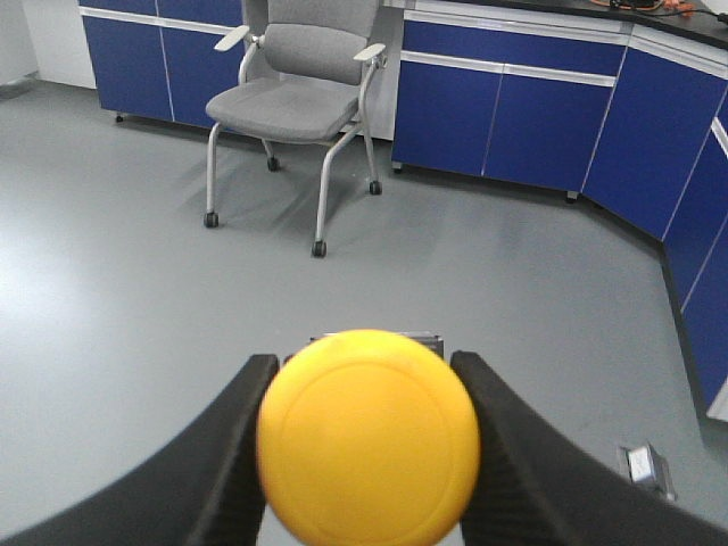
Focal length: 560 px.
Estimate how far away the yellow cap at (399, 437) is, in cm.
9.1
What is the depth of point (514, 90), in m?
2.147
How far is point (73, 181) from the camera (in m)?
2.318
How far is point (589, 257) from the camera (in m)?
2.049
